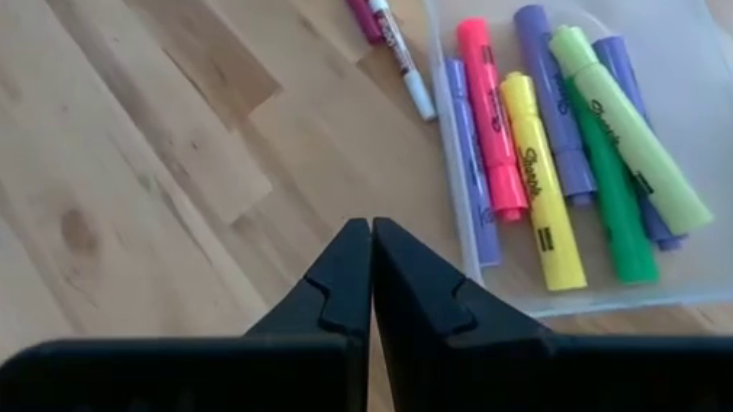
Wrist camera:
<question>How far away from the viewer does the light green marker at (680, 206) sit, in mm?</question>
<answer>Somewhere near 219 millimeters.</answer>
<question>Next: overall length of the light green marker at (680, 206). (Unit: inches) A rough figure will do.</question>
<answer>About 5 inches, I think.</answer>
